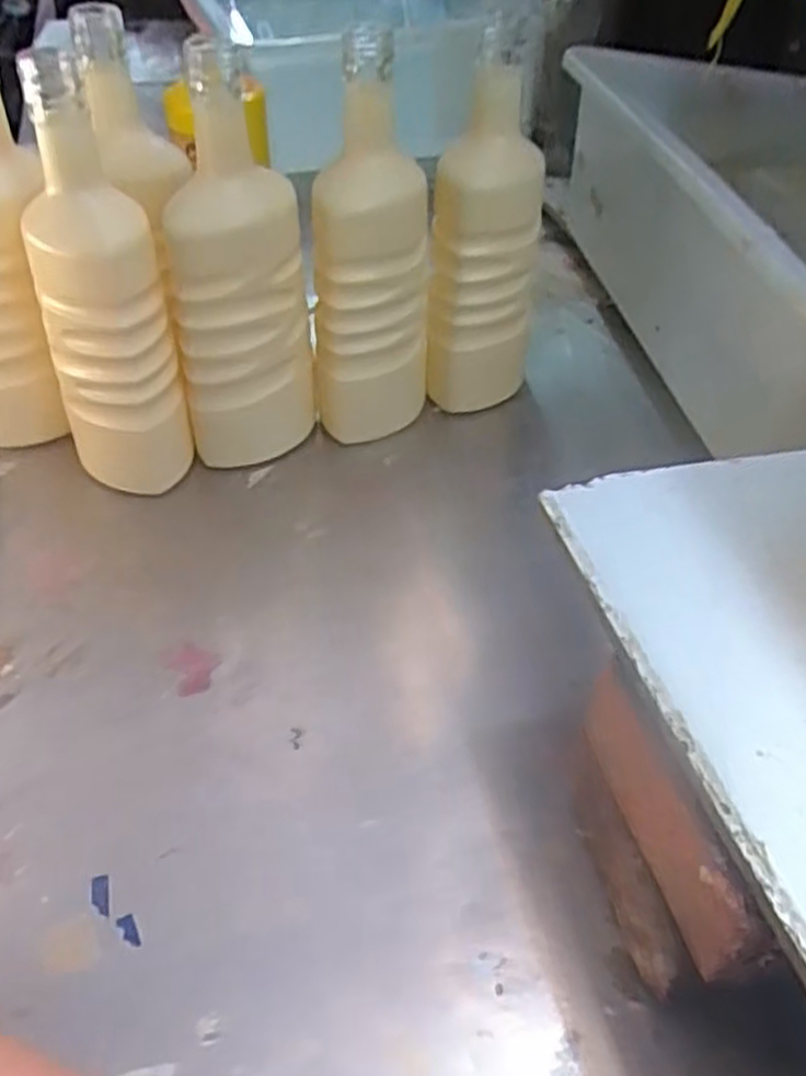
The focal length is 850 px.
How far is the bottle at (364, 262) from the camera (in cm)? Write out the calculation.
Edges: (369, 26), (369, 440)
Actual span ≈ 27.6 cm
Span in the image = 440 − 26 = 414 px
Distance from the camera = focal length × actual span / span in the image = 850 × 27.6 / 414 = 56.7 cm
